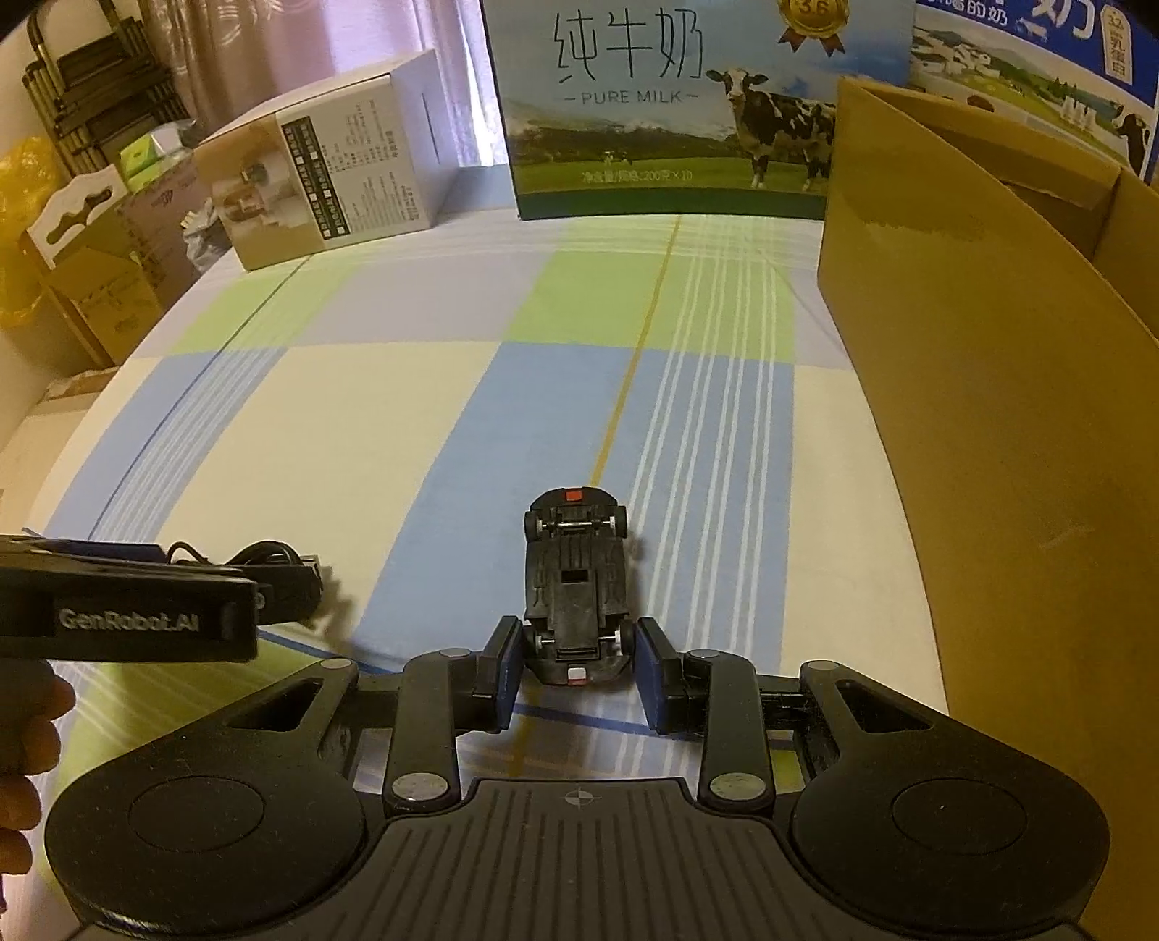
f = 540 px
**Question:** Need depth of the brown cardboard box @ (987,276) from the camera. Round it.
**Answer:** About 11 centimeters

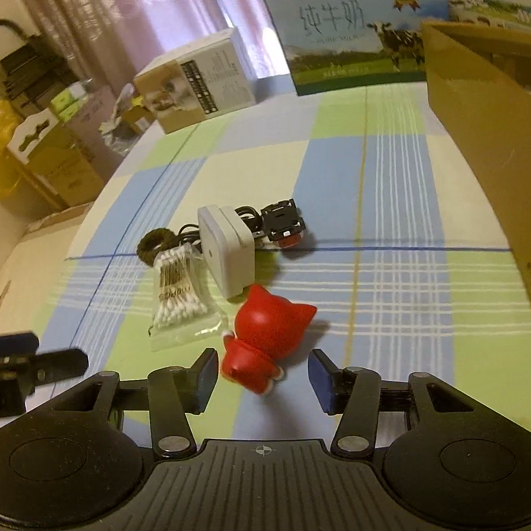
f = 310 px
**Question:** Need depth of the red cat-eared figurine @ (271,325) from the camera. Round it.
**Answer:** About 19 centimeters

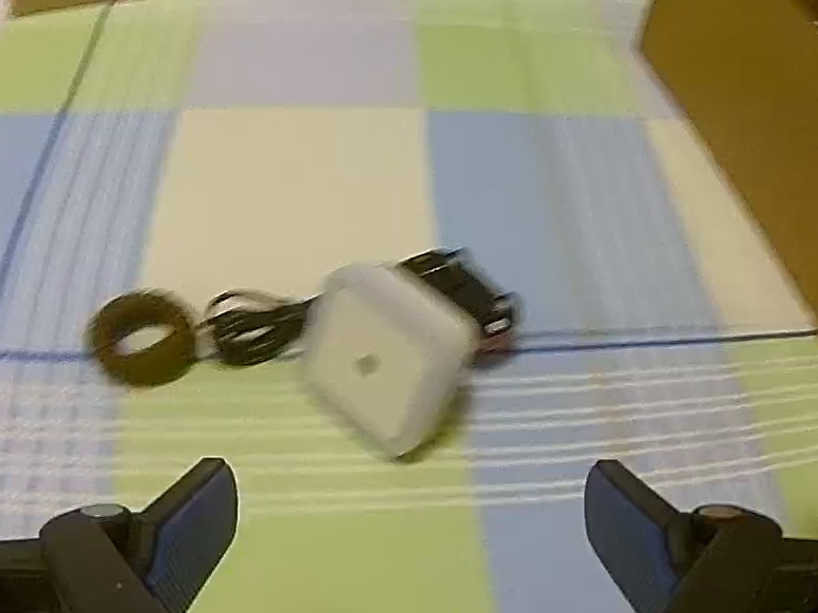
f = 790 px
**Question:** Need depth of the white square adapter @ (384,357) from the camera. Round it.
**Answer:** About 31 centimeters

